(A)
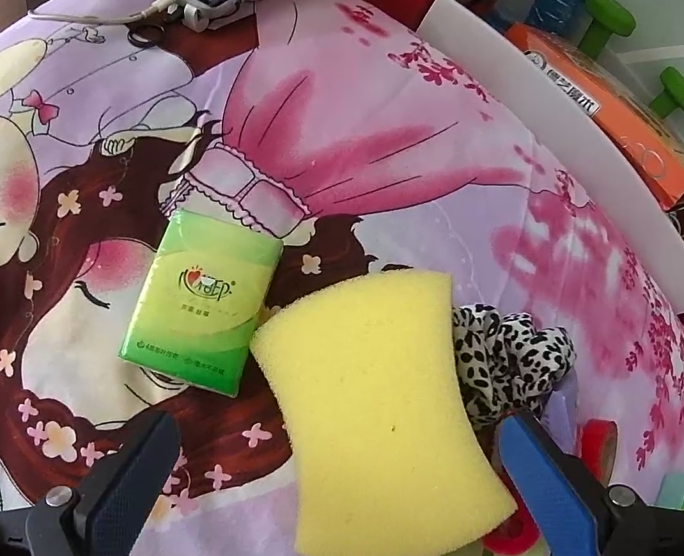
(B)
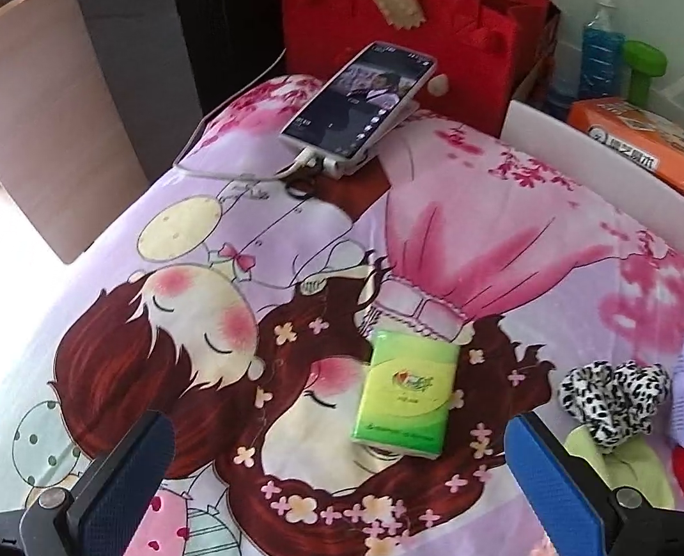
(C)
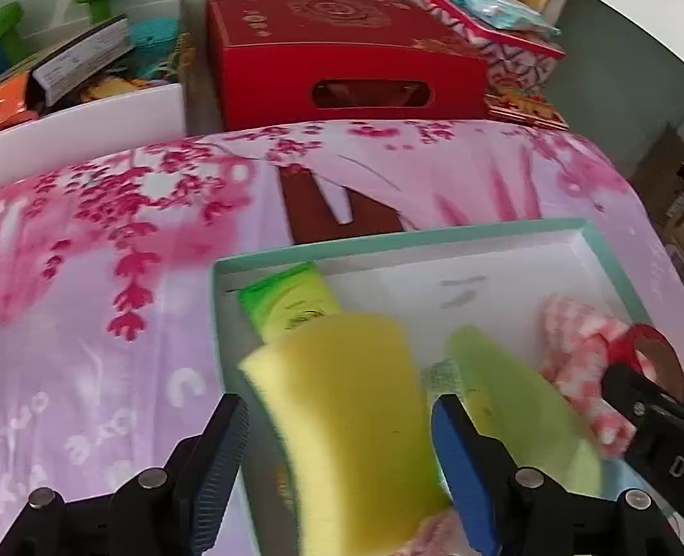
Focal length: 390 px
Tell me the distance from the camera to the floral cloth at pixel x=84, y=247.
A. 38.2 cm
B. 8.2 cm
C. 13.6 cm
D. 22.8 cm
D
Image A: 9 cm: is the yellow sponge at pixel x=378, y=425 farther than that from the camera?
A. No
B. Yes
B
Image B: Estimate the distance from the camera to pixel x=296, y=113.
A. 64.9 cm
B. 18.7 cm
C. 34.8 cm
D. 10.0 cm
C
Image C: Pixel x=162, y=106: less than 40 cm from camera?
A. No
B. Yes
B
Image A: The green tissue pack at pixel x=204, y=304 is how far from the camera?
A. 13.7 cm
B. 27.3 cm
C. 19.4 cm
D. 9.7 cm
A
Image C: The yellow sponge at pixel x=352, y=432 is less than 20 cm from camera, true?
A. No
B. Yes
B
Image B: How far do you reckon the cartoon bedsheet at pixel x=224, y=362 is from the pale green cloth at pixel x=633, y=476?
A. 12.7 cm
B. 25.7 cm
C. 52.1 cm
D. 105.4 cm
B
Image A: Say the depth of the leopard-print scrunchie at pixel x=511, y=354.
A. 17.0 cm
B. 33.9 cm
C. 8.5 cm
A
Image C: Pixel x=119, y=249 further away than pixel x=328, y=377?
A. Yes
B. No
A
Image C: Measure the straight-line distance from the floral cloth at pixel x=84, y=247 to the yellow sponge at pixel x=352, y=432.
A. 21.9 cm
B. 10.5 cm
A
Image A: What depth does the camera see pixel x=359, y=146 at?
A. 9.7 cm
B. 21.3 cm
B
